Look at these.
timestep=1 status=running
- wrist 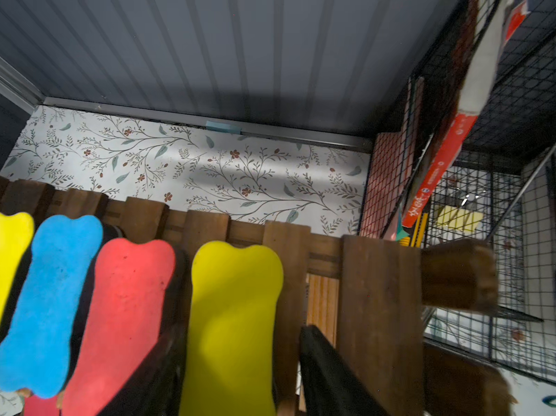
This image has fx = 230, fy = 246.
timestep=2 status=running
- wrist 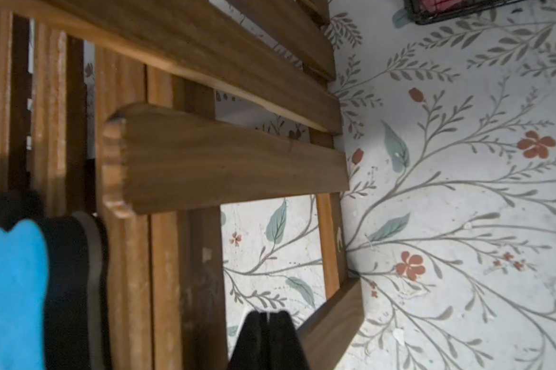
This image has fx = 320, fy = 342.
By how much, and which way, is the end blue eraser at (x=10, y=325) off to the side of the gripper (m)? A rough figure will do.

0.07 left

